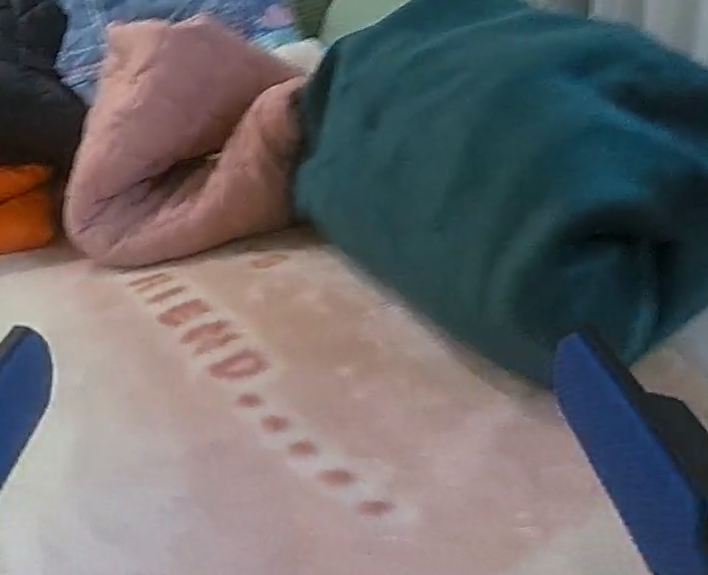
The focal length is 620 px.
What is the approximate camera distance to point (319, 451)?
267 mm

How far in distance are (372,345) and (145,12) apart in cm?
97.2

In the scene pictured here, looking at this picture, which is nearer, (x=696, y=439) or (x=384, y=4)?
(x=696, y=439)

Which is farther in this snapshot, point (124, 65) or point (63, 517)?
point (124, 65)

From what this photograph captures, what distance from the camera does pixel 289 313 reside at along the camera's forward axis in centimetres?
34.3

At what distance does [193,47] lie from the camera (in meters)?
0.447

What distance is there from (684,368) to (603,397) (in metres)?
0.288

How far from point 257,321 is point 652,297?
8.39 inches

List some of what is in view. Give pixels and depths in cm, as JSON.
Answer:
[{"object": "teal fleece", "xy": [522, 160], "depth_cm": 27.6}, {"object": "blanket", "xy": [301, 572], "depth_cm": 22.1}]

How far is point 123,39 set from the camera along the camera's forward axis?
1.494 feet

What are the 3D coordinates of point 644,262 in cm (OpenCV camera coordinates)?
(14.5, -0.7, 28.5)

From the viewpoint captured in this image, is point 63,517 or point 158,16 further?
point 158,16

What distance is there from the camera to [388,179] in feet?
1.114

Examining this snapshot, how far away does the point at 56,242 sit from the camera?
0.477m

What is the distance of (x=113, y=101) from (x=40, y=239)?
0.473ft

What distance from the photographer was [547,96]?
10.63 inches

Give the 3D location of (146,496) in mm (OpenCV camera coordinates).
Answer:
(-87, 94, 248)

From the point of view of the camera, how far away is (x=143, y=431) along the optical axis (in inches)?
10.95
